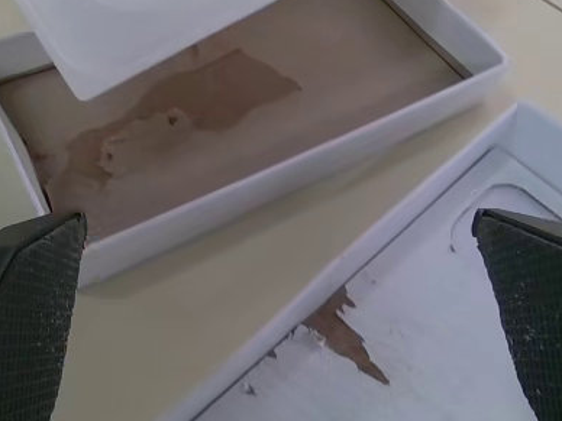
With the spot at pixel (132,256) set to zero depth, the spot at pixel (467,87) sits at 4.6 centimetres.
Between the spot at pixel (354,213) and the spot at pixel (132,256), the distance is 8.2 centimetres.
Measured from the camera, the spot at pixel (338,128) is 23.7 centimetres away.
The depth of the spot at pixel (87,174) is 20.9 centimetres.
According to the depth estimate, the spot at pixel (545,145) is 22.5 centimetres from the camera.
